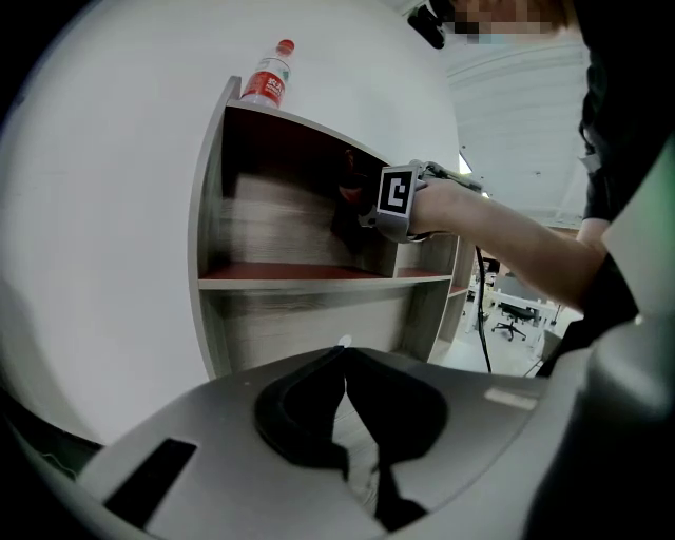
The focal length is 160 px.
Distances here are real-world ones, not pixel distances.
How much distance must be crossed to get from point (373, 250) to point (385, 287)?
0.620 feet

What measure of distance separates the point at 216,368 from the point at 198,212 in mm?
206

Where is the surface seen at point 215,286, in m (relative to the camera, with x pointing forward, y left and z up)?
(0.151, 0.139, -0.019)

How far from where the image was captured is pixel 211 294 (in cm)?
19.8

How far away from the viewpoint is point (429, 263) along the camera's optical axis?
1.738 feet

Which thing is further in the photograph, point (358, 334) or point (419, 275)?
point (358, 334)

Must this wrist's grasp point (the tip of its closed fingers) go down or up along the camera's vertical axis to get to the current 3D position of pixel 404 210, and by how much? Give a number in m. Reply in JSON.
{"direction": "up", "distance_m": 0.112}

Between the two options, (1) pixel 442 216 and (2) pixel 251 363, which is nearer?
(1) pixel 442 216

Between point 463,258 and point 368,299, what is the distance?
0.529m

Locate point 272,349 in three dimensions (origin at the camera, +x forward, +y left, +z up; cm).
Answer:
(33.4, 15.8, -19.0)

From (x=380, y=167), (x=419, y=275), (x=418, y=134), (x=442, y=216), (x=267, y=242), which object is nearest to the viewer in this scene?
(x=442, y=216)

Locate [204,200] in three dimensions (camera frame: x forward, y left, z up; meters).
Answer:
(0.139, 0.153, 0.077)

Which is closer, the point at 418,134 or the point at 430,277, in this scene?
the point at 430,277

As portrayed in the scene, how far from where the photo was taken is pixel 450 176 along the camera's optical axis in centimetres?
16.9

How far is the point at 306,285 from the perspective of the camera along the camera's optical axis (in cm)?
21.0

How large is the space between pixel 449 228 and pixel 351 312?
13.53 inches

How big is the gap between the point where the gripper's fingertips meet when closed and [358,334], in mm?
392

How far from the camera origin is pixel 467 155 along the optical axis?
74.05 inches

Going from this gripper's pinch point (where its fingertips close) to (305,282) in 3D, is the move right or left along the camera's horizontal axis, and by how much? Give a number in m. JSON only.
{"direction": "left", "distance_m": 0.054}

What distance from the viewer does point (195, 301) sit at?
140 millimetres

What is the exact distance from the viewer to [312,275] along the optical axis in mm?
237

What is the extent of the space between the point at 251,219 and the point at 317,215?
136 mm

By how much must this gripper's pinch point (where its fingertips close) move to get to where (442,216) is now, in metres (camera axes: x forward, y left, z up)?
(0.032, -0.096, 0.107)

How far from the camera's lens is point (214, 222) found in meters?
0.199

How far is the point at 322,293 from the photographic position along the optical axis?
37.5cm

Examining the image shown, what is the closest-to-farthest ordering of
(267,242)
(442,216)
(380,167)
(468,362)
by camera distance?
(442,216), (380,167), (267,242), (468,362)

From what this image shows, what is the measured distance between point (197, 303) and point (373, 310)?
1.448ft
